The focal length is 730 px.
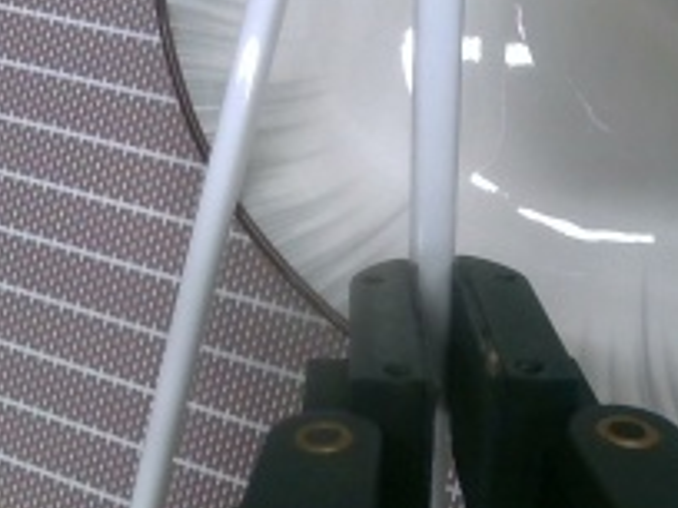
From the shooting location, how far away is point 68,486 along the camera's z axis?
165 millimetres

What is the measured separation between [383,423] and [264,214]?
0.06 m

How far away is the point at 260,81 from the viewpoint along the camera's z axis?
12.0 centimetres

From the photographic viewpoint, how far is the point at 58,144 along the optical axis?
0.17 metres

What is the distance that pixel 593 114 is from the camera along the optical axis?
0.449 feet

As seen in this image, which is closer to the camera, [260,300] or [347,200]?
[347,200]

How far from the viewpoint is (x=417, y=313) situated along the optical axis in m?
0.09

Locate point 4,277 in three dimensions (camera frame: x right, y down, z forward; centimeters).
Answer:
(-7.8, 0.5, 17.2)

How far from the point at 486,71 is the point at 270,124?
0.04m

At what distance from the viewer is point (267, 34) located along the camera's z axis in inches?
4.82

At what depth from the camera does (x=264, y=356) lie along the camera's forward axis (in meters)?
0.16

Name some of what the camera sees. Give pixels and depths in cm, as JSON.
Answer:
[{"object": "white chopstick", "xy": [433, 68], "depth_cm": 9.1}]

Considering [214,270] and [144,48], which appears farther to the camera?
[144,48]

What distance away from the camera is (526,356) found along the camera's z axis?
75mm

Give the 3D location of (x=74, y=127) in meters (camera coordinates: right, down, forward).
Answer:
(-0.061, -0.029, 0.170)

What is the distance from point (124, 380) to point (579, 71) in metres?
0.12

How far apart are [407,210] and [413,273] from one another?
44 millimetres
